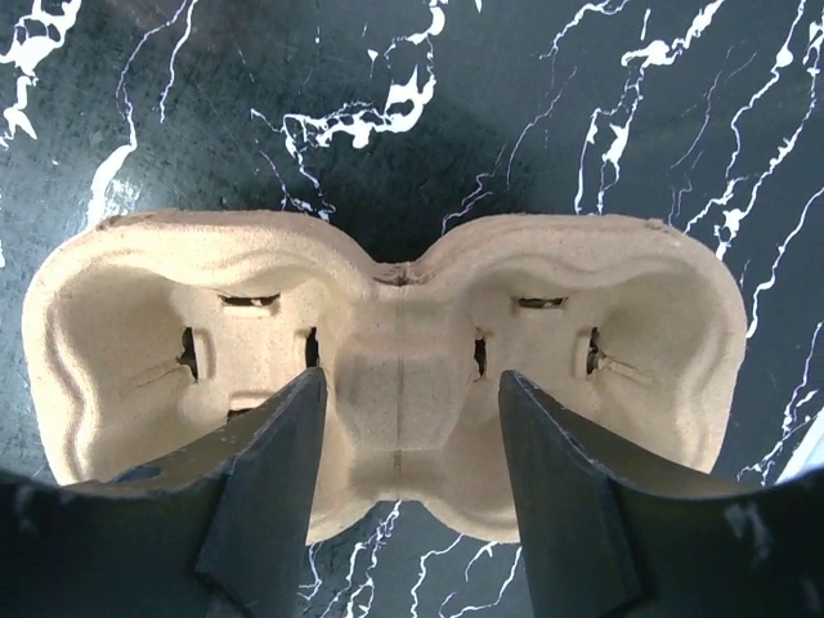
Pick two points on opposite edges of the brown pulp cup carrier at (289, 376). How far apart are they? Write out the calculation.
Real span ≈ 21.1 cm
Opposite edges: (30, 373), (734, 382)
Span in the image = sqrt((734 - 30)^2 + (382 - 373)^2) = 704 px
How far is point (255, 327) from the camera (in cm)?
18.7
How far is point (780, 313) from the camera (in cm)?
24.0
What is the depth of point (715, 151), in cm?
22.0
